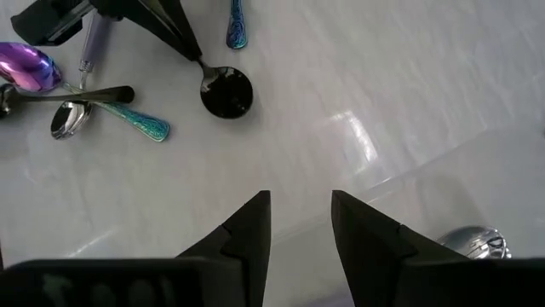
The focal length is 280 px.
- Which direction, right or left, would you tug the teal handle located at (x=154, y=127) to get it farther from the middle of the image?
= left
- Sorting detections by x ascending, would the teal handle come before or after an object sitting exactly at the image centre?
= before
